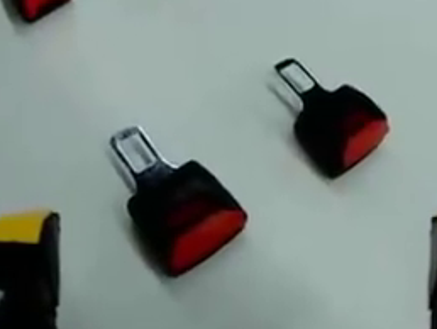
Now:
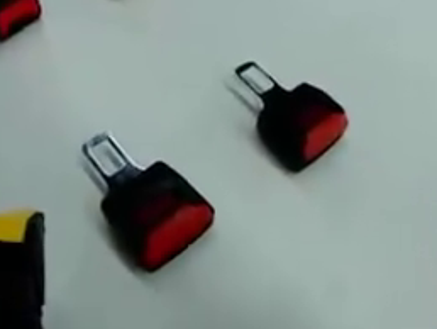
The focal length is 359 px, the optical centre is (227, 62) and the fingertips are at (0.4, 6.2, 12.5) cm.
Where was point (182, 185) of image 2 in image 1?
[215, 187]
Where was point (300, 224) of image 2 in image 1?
[334, 233]
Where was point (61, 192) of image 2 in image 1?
[86, 187]
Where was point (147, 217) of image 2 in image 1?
[177, 220]
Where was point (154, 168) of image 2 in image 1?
[187, 167]
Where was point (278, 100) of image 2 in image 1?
[319, 101]
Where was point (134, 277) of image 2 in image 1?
[158, 281]
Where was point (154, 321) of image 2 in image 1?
[174, 326]
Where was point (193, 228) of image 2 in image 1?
[224, 233]
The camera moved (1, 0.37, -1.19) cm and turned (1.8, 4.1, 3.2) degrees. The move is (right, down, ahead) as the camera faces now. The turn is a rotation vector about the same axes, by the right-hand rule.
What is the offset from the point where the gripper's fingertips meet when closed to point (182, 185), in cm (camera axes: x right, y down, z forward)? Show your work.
In image 1: (215, 187)
Lens distortion: small
Corrected for the turn = (215, 187) rotated by (-1.8, -4.1, -3.2) degrees = (196, 202)
Disparity in y = 202 - 185 = 17 px
Pixels from centre = 202 - 62 = 140 px
Depth = (focal length * move down - pixels from centre * move ahead) / disparity = (359 * 0.37 - 140 * (-1.19)) / 17 = (132.83 - (-166.6)) / 17 = 299.43 / 17 = 17.6 cm
Right of the camera ~ -2.4 cm
Down from the camera ~ 6.3 cm
Offset = (right, down, depth) - fingertips = (-2.4, 6.3, 17.6) - (0.4, 6.2, 12.5) = (-2.8, 0.1, 5.1) cm
Between the fingers? no
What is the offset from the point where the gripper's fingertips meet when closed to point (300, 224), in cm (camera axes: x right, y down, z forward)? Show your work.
In image 1: (334, 233)
Lens distortion: too large to triangulate
Depth by eye ~ 19.7 cm
Right of the camera ~ 4.4 cm
Down from the camera ~ 9.8 cm
Offset = (right, down, depth) - fingertips = (4.4, 9.8, 19.7) - (0.4, 6.2, 12.5) = (4.0, 3.6, 7.2) cm
Between the fingers? no
